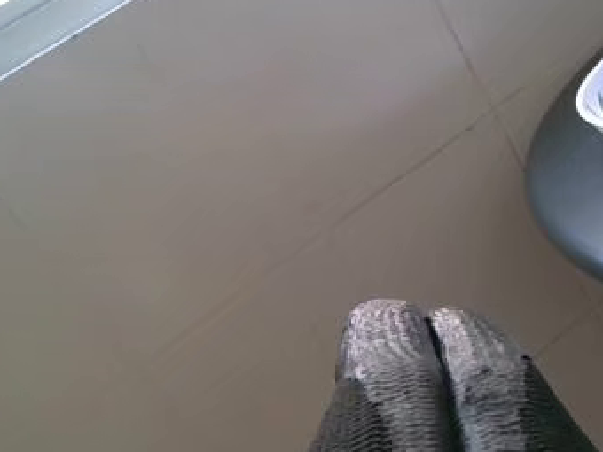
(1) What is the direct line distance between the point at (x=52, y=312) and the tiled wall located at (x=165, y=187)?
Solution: 12.7 cm
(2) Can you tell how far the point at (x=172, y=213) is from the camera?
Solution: 57.9 cm
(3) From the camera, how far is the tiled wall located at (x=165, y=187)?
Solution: 57.5 cm
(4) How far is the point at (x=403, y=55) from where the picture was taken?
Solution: 61.9 cm
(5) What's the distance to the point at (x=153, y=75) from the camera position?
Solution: 56.3 cm
